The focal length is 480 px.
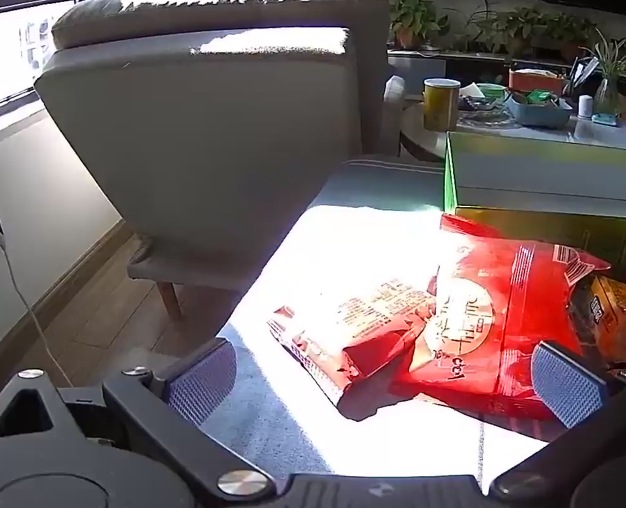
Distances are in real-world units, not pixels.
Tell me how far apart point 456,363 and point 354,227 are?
0.220 metres

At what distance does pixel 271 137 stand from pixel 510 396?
21.34 inches

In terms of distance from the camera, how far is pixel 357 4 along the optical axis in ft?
2.069

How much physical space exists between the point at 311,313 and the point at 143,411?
0.231 m

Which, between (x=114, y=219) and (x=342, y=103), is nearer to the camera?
(x=342, y=103)

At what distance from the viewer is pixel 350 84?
603 millimetres

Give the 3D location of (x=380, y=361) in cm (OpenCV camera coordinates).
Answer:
(4.0, 6.6, 28.5)

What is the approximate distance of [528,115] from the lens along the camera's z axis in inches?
41.84

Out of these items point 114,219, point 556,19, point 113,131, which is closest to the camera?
point 113,131

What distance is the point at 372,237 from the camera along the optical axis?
17.43 inches

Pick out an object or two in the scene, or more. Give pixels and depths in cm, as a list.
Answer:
- dark red packet (349, 329): 29.2 cm
- table (279, 418): 26.2 cm
- bright red packet (496, 322): 25.4 cm

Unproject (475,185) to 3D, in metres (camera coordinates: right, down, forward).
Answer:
(0.186, -0.078, 0.523)

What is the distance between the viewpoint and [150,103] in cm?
66.9

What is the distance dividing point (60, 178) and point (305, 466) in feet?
3.902

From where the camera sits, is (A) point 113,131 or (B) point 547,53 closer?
(A) point 113,131

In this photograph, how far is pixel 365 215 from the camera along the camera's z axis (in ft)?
1.584

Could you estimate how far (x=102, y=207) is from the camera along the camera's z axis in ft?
4.528

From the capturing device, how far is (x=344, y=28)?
604 mm
